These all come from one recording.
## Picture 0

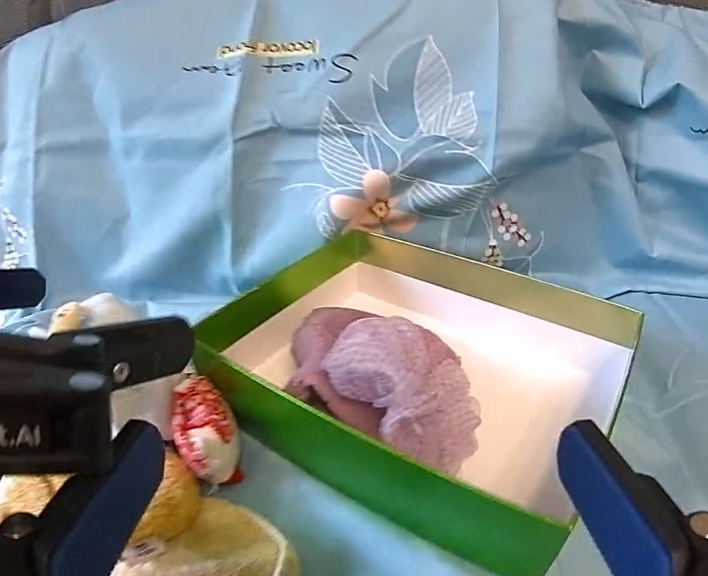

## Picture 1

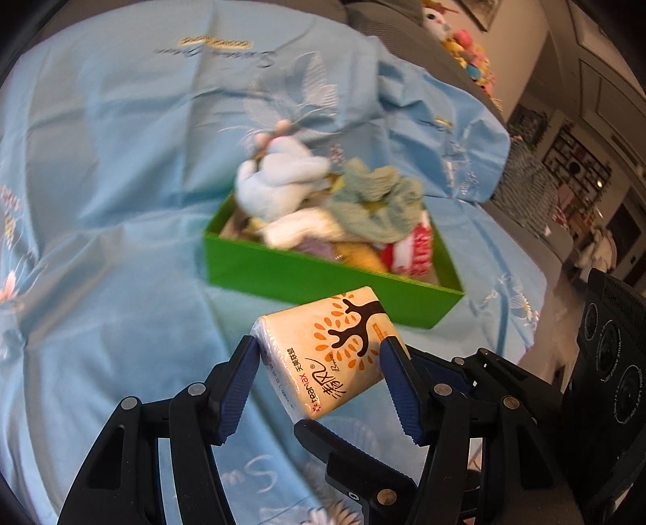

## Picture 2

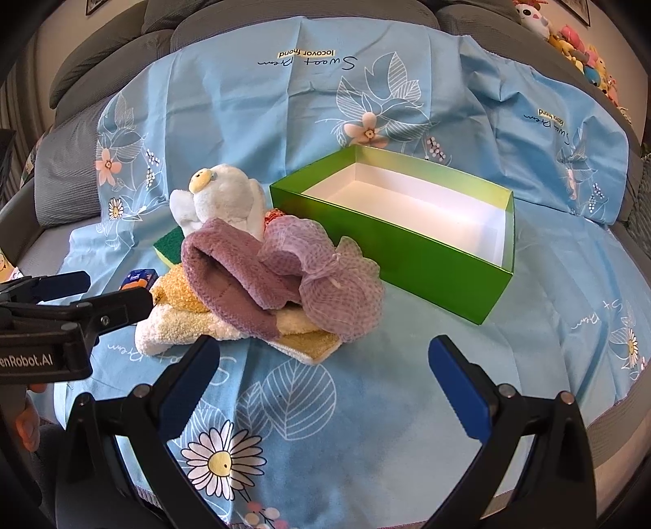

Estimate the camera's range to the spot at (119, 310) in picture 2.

8.5 centimeters

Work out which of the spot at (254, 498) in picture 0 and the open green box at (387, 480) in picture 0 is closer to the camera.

the open green box at (387, 480) in picture 0

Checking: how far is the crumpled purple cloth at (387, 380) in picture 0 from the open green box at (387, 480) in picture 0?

5.4 centimeters

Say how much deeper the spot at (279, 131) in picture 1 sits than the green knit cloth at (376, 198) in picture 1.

6.7 centimeters

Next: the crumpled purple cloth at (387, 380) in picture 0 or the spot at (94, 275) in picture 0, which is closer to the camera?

the crumpled purple cloth at (387, 380) in picture 0

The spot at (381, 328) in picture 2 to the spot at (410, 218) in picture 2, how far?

18.9 centimeters

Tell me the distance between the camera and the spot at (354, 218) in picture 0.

42.4 centimeters

